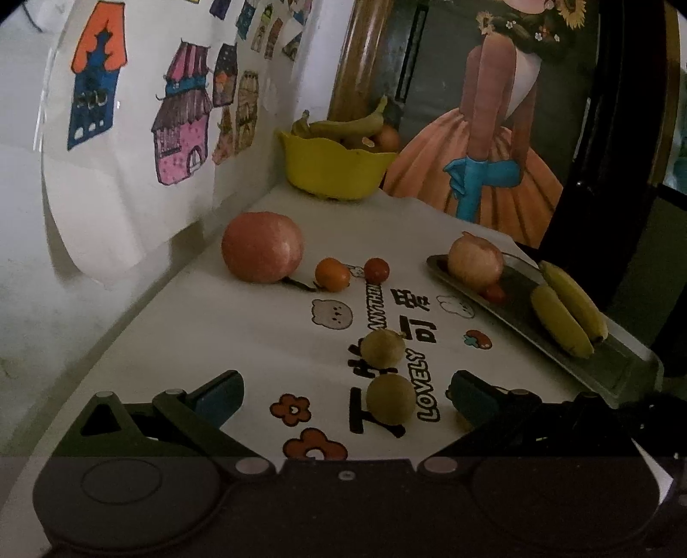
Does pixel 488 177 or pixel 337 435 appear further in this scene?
pixel 488 177

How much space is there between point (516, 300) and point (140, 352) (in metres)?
0.371

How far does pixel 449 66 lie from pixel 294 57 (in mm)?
505

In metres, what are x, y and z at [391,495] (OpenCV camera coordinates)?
(0.008, 0.035, 0.048)

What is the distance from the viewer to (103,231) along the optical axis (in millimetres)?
131

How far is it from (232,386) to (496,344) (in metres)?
0.221

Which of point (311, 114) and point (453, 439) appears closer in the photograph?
point (453, 439)

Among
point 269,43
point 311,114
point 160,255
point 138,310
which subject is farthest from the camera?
point 311,114

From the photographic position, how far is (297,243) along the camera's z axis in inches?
9.96

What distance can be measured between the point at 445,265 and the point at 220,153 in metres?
0.269

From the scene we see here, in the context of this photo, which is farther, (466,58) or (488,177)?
(488,177)

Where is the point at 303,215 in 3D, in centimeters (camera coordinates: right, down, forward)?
(-5.8, -10.9, 42.6)

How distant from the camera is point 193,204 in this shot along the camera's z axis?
24.0cm

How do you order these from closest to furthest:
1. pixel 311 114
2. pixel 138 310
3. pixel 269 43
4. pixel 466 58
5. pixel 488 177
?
pixel 138 310 → pixel 269 43 → pixel 311 114 → pixel 466 58 → pixel 488 177

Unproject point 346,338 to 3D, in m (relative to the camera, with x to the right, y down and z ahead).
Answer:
(0.000, 0.030, 0.225)

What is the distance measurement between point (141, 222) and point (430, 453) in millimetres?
218

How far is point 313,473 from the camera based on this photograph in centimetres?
5.5

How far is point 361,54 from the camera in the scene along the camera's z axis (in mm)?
507

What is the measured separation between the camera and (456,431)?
16.9 cm

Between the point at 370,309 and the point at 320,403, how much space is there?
0.111 meters

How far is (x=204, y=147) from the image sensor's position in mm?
234

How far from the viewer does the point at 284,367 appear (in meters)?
0.186

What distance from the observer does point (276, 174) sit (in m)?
0.524
